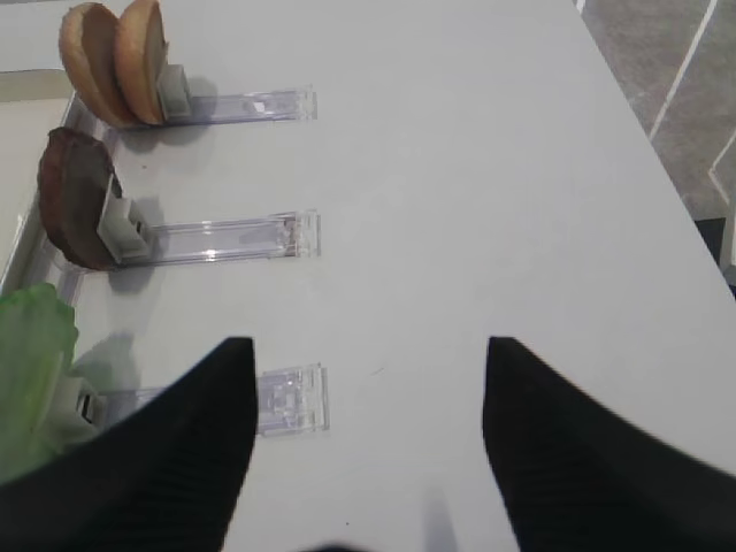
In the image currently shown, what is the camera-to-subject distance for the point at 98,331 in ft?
1.10

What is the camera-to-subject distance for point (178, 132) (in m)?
0.45

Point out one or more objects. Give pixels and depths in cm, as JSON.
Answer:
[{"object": "lettuce leaf", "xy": [29, 368], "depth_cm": 24.9}]

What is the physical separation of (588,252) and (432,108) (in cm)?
18.1

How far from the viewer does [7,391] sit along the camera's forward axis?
23.3 cm

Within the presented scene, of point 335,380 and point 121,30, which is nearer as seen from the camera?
point 335,380

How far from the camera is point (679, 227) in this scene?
1.320 feet

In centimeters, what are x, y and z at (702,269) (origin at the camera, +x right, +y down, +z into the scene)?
(22.2, 0.7, 38.0)

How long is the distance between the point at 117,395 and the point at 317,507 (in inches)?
4.98

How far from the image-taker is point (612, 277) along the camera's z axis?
37.3 cm

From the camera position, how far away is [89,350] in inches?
12.99

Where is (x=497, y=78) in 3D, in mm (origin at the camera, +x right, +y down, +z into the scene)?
(113, -161, 505)

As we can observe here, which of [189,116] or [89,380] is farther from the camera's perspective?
[189,116]

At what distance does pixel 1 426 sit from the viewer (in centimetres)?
22.6

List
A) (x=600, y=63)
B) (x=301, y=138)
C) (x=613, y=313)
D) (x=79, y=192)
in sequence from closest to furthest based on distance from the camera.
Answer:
1. (x=79, y=192)
2. (x=613, y=313)
3. (x=301, y=138)
4. (x=600, y=63)

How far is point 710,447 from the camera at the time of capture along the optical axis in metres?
0.30

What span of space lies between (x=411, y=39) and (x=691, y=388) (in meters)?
0.38

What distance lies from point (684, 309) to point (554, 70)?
0.843 ft
